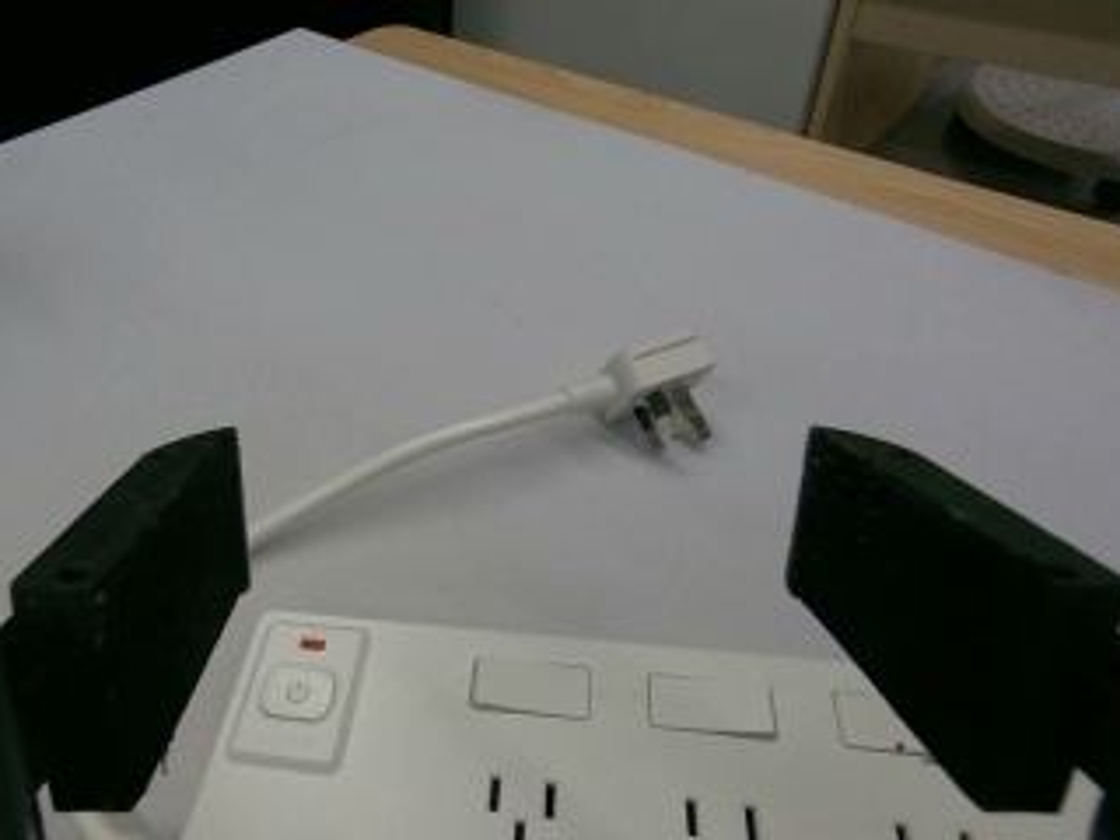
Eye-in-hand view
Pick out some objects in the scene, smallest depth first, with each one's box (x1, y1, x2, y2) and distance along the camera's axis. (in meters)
white power strip: [186, 612, 1096, 840], 0.184 m
white power plug: [602, 332, 714, 452], 0.257 m

